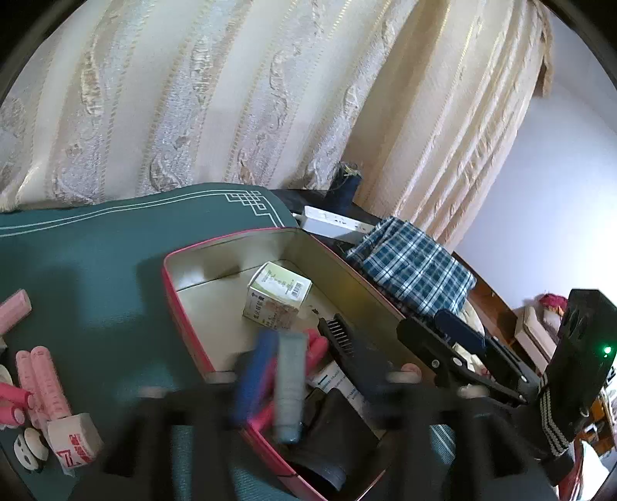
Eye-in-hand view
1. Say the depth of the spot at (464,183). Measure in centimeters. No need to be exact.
88 cm.
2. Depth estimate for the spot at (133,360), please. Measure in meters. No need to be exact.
0.16 m.
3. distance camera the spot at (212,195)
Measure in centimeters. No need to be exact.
37 cm.
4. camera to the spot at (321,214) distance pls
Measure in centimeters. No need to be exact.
42 cm.
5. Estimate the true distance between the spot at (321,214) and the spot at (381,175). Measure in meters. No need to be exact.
0.21 m.
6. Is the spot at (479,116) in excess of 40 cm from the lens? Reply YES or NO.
YES.
